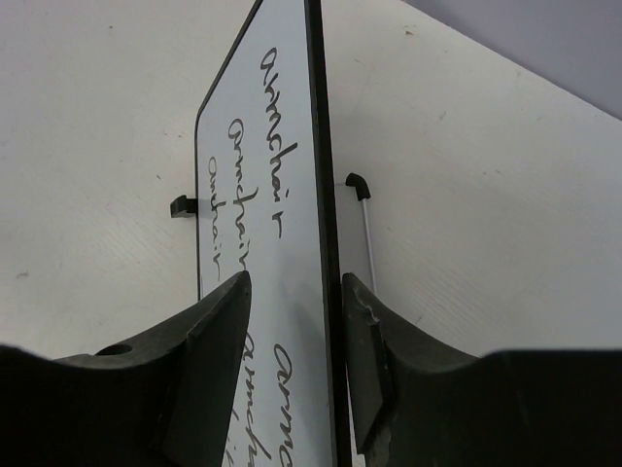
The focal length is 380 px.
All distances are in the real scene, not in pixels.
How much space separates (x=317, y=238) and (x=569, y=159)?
251mm

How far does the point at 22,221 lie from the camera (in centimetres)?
39.0

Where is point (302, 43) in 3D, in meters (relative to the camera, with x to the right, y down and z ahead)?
(-0.003, -0.079, 0.153)

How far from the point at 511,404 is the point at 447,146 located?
304 mm

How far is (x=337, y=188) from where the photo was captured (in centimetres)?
32.3

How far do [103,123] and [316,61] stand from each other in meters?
0.32

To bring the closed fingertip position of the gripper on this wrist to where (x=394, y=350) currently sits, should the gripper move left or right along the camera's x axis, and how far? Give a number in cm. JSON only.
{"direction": "right", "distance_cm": 2.3}

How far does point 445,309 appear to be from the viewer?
0.29 metres

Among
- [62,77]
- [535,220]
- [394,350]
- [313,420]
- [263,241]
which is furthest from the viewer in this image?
[62,77]

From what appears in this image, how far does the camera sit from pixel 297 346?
0.16 metres

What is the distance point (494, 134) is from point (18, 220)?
18.26 inches

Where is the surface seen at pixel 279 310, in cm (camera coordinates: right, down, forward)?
(-1.5, 3.3, 17.4)

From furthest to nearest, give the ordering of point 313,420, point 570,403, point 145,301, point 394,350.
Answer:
1. point 145,301
2. point 313,420
3. point 394,350
4. point 570,403

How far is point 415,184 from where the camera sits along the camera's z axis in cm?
31.0

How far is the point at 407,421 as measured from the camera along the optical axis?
6.1 centimetres

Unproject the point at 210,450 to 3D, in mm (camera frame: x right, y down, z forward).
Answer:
(-25, 52, 93)

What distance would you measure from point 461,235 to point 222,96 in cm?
20.6

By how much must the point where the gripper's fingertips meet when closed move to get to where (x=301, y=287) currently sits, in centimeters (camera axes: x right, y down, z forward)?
(0.2, 0.3, 0.5)

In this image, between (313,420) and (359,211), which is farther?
(359,211)

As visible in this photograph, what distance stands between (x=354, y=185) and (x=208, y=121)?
0.13 metres

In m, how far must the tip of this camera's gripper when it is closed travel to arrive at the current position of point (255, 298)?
0.06

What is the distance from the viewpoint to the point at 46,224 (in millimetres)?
383

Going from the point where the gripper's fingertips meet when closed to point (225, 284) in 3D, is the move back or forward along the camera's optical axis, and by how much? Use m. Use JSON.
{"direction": "back", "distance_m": 0.020}

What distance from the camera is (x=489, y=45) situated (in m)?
0.32

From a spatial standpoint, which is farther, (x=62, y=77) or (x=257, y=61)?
(x=62, y=77)

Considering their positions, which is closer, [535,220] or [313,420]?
[313,420]

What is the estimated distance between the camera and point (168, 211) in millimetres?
355
